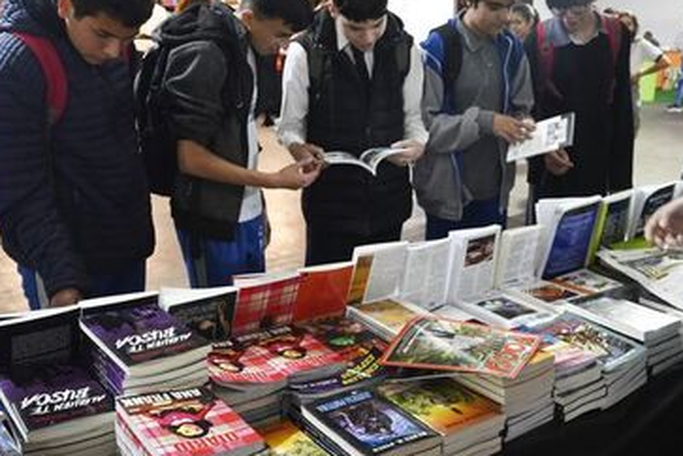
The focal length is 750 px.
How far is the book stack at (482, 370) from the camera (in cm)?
150.2
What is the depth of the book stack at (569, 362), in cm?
161.4
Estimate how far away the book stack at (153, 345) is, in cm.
129.9
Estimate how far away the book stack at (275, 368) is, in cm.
145.0
